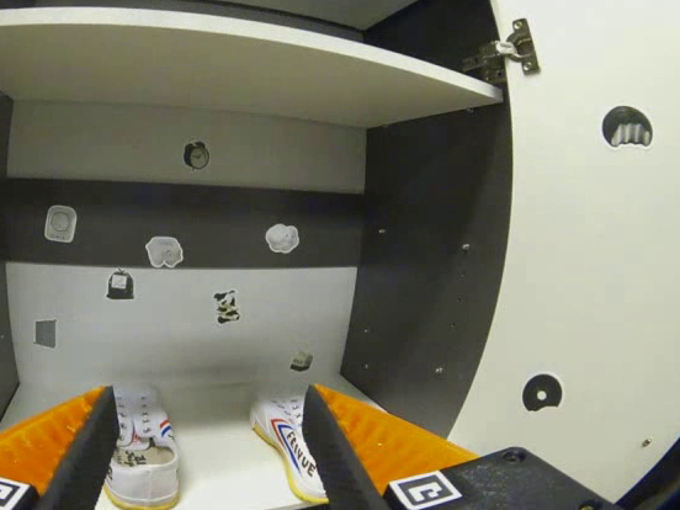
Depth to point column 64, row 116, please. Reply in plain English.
Point column 64, row 116 has a depth from the camera of 352 millimetres.
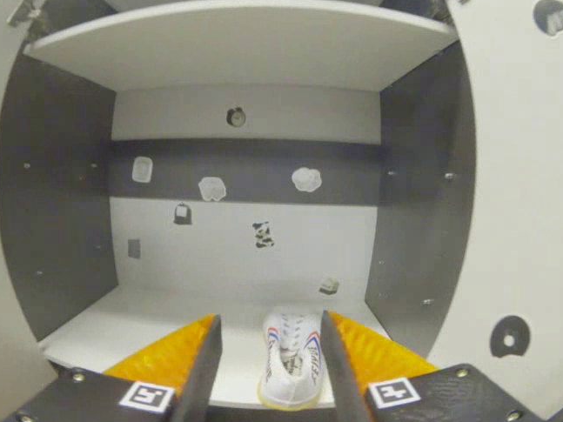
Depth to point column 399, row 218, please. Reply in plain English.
Point column 399, row 218 has a depth from the camera of 387 millimetres.
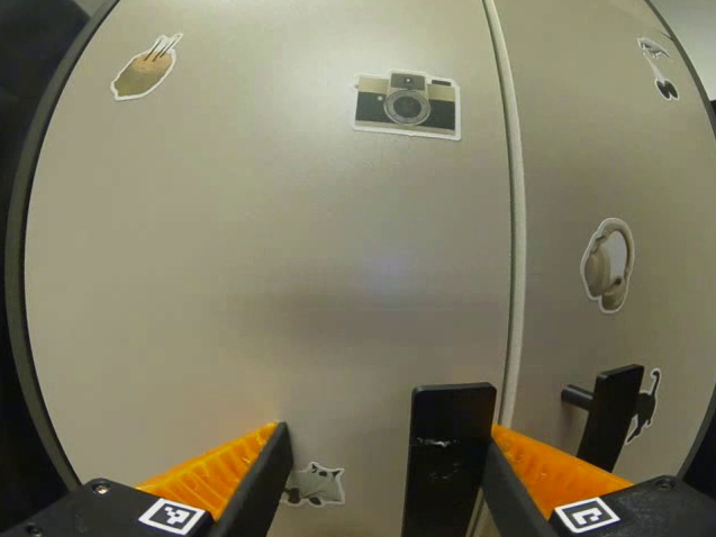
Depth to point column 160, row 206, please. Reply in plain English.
Point column 160, row 206 has a depth from the camera of 143 millimetres.
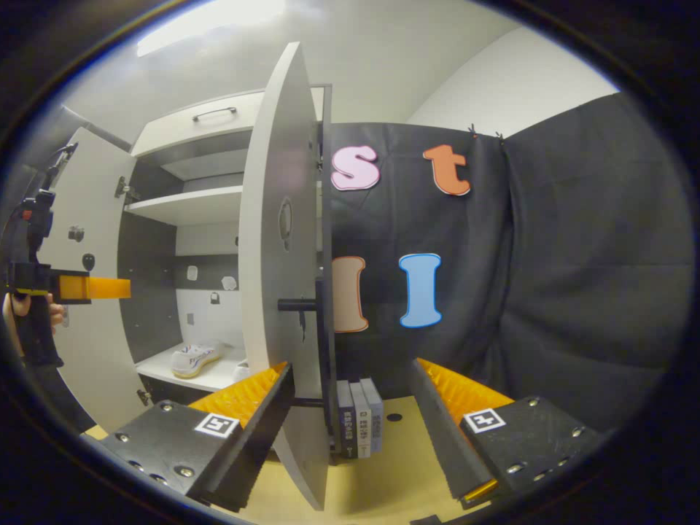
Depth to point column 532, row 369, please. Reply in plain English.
Point column 532, row 369 has a depth from the camera of 582 millimetres.
